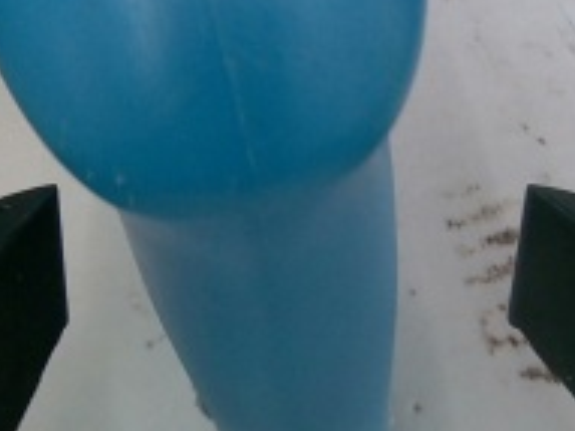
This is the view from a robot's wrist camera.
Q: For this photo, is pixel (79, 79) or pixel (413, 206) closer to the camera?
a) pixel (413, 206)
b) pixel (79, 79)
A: b)
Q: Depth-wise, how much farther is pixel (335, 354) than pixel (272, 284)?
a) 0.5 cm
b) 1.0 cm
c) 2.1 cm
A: c)
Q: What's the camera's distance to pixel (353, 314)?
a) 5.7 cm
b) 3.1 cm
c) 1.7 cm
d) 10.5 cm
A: d)
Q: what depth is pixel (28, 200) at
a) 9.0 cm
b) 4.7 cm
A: a)
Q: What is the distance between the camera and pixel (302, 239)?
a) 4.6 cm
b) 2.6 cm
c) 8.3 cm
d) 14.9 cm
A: c)
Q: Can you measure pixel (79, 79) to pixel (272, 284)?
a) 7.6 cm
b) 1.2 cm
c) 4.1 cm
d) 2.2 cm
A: c)
